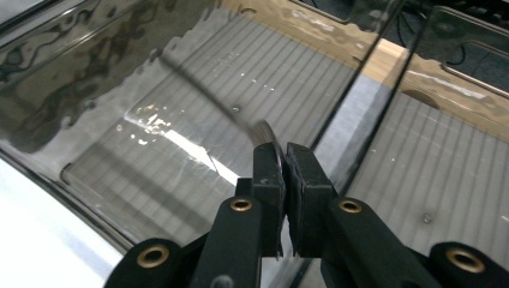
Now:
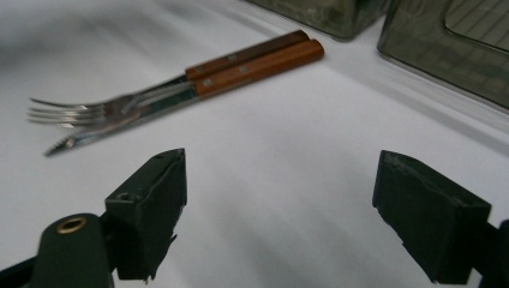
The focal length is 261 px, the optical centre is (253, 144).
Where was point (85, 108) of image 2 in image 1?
out of view
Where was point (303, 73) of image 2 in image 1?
out of view
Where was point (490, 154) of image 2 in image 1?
out of view
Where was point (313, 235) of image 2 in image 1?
out of view
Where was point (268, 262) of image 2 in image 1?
out of view
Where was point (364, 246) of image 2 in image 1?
out of view
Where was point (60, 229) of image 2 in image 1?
on the gripper
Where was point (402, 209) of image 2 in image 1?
on the gripper
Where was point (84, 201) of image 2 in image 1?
out of view
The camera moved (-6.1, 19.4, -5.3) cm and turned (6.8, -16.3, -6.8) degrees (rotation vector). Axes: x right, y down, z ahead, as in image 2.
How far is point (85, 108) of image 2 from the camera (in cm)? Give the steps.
Match in image 1: out of view, so can't triangulate
Depth ~ 19.2 cm
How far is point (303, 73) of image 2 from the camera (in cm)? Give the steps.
Match in image 1: out of view, so can't triangulate
Depth ~ 18.8 cm
